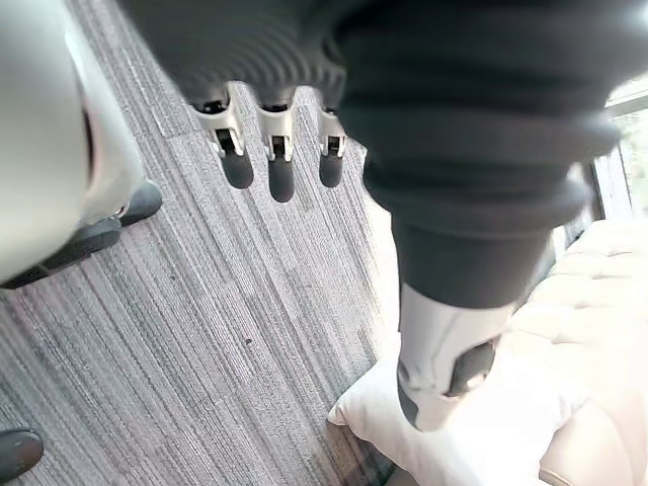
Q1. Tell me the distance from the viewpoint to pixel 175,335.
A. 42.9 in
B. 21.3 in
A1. B

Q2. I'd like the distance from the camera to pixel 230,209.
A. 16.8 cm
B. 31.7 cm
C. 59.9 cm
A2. C

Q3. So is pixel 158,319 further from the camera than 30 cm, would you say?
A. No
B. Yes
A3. B

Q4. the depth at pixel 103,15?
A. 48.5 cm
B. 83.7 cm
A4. A

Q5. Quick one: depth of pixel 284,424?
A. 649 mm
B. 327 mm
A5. A

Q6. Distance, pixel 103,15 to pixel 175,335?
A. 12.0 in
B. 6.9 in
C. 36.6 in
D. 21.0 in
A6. D

